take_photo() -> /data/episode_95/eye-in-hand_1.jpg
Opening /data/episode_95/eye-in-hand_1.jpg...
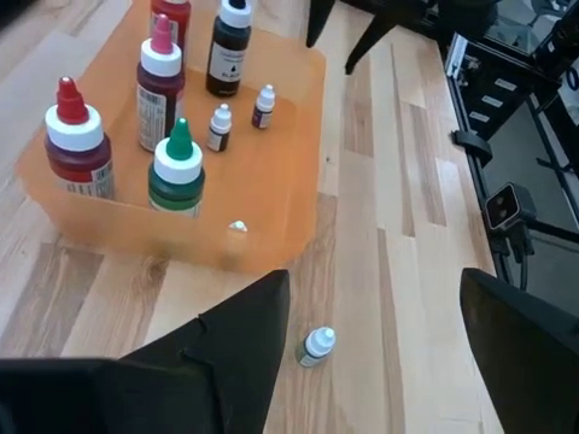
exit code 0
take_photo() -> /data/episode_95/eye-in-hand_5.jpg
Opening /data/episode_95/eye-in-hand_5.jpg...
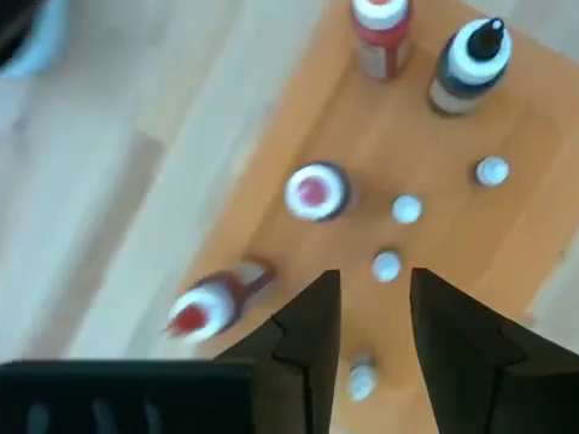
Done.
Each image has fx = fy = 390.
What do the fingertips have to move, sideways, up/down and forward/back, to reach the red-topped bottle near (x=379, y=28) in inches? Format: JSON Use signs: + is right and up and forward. {"right_in": 0.3, "up_in": 3.1, "forward_in": 4.8}
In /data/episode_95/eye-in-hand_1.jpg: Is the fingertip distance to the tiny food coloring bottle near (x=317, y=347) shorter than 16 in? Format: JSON {"result": true}
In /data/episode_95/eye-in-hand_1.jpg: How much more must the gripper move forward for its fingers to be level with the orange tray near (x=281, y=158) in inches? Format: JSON {"result_in": 12.1}
